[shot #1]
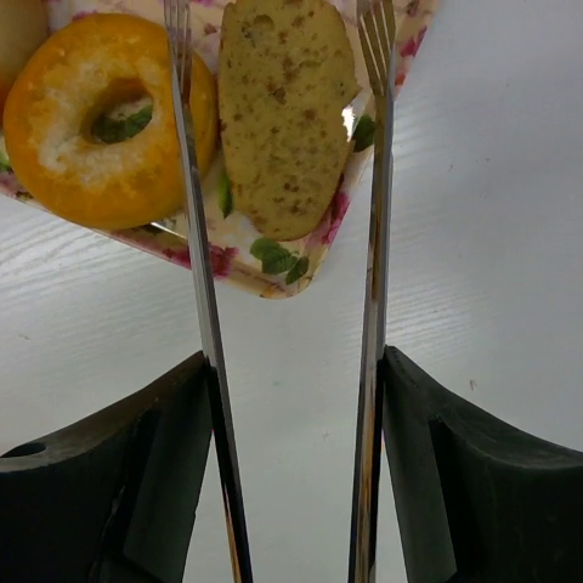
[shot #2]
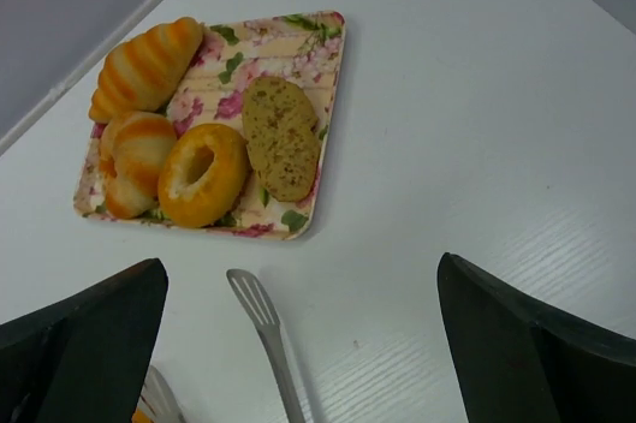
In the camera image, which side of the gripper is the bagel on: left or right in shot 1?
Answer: left
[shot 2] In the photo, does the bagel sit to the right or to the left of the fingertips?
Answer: left
